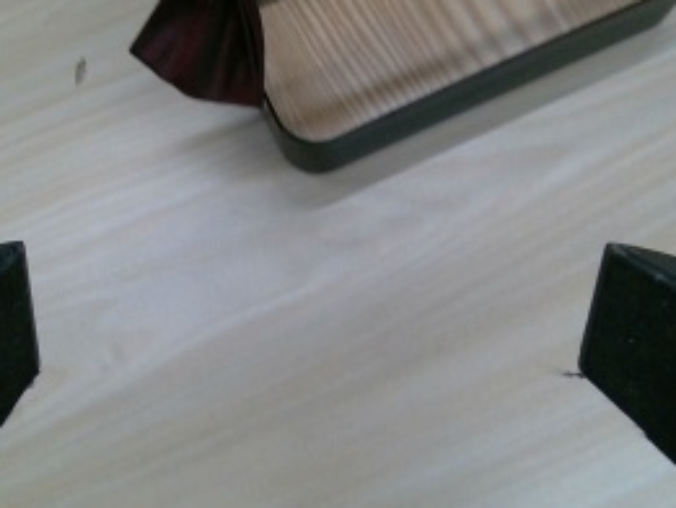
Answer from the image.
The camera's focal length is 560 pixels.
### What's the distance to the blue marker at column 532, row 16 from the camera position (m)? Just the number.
Blue marker not visible

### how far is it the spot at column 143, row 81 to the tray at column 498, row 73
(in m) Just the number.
0.167

